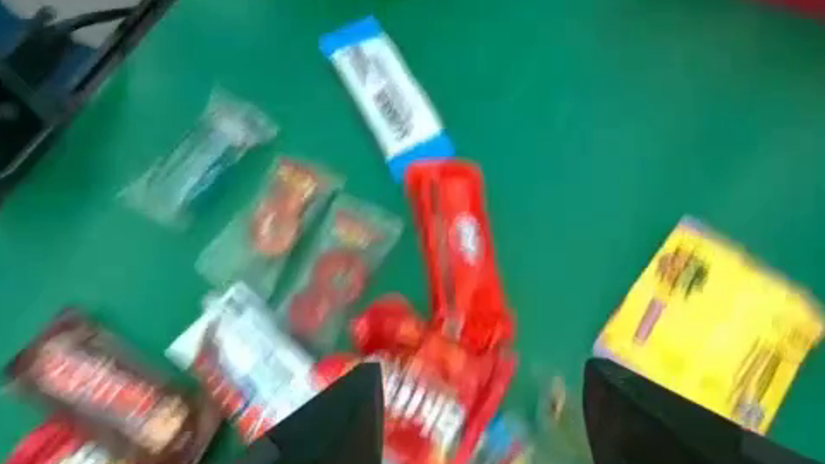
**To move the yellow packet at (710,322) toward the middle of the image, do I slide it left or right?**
left

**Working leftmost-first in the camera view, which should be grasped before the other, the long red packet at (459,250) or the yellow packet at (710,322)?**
the long red packet

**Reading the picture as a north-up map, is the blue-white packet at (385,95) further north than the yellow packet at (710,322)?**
yes

